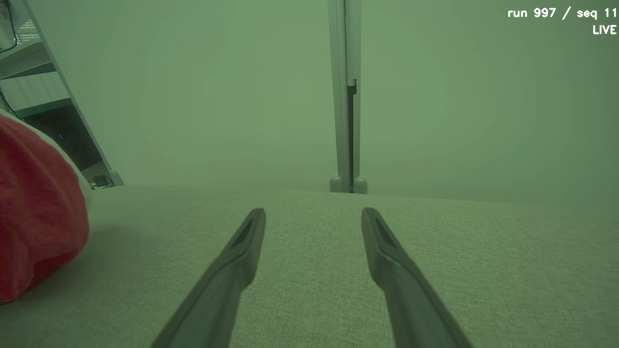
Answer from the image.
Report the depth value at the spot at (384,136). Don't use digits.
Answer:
sixty-two centimetres
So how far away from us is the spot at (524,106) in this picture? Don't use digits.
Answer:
forty-nine centimetres
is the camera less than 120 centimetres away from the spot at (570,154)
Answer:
yes
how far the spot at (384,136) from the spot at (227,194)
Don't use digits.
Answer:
forty-two centimetres
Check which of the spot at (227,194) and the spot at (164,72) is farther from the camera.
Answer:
the spot at (164,72)
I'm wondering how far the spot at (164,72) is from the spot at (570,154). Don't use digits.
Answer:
one hundred eight centimetres
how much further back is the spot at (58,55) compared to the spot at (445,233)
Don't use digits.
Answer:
fifty-one centimetres
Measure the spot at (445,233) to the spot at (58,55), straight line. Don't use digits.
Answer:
one hundred twenty-seven centimetres
